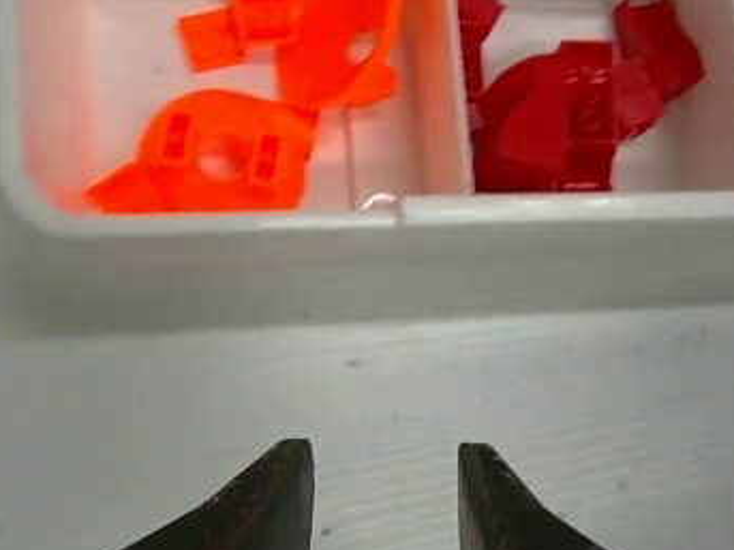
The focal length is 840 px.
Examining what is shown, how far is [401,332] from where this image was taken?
249 millimetres

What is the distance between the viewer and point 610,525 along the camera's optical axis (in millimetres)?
247

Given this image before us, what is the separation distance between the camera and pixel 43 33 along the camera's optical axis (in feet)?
0.684

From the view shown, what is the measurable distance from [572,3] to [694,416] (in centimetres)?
13.8

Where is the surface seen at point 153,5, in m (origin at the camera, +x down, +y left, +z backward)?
(-0.076, 0.061, -0.254)

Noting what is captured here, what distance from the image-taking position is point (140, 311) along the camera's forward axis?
0.779 ft

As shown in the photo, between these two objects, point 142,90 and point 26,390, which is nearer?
point 26,390

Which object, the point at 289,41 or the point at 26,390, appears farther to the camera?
the point at 289,41

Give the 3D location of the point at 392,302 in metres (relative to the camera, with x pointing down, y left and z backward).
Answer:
(0.009, -0.008, -0.250)

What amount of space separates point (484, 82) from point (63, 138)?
12.4 cm

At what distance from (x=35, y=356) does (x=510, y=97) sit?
0.152m

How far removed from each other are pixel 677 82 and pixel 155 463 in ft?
0.629

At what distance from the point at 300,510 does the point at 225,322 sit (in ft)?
0.342

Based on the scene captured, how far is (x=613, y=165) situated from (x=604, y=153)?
2.7 cm

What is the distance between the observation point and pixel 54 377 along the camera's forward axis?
0.755 ft

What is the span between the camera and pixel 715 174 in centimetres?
25.1

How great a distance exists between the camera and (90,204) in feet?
0.767

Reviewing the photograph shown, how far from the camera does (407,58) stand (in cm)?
25.8

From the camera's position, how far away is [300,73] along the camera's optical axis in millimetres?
252

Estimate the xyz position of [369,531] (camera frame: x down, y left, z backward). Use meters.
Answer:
(0.074, -0.001, -0.235)

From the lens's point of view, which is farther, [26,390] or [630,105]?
[630,105]
